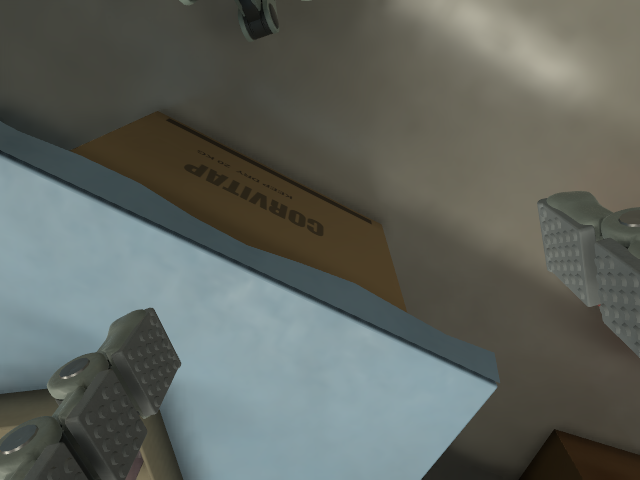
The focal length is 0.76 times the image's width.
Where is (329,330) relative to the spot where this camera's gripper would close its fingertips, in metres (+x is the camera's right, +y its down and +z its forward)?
(0.003, 0.085, 0.392)

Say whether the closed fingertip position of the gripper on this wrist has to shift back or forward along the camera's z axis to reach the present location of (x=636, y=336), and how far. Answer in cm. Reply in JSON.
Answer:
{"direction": "back", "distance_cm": 4.8}

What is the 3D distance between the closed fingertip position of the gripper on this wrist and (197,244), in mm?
383

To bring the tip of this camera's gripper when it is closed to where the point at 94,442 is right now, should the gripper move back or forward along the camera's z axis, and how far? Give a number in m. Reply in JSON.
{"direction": "back", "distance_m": 0.038}

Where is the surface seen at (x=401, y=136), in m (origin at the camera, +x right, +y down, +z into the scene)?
(0.199, -0.253, 1.204)

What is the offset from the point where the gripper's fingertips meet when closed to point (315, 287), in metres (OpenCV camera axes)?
(-0.013, 0.038, 0.393)

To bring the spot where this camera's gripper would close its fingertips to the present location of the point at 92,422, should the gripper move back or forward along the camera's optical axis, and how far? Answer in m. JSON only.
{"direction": "back", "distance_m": 0.038}

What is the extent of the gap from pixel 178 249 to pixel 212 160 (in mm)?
599

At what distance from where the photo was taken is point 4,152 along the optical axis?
47.7cm

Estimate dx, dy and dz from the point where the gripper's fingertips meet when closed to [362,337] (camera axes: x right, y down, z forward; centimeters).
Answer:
(3.9, 9.3, 39.4)

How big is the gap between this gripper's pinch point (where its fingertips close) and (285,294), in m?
0.380

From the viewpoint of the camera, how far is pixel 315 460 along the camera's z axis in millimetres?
614

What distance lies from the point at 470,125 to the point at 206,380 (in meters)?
0.909

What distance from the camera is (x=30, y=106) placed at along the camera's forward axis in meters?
1.187

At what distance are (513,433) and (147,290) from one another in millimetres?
1420

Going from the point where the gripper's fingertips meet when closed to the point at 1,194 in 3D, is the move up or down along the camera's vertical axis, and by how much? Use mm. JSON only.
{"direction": "up", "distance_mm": 59}

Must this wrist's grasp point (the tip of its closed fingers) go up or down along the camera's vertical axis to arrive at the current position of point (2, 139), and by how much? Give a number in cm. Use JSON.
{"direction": "up", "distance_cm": 11.3}

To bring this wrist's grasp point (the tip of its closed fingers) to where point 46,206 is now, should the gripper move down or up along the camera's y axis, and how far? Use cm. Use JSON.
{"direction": "up", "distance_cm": 4.7}

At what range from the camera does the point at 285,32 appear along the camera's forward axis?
1117mm

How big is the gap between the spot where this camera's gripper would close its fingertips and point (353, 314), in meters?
0.394
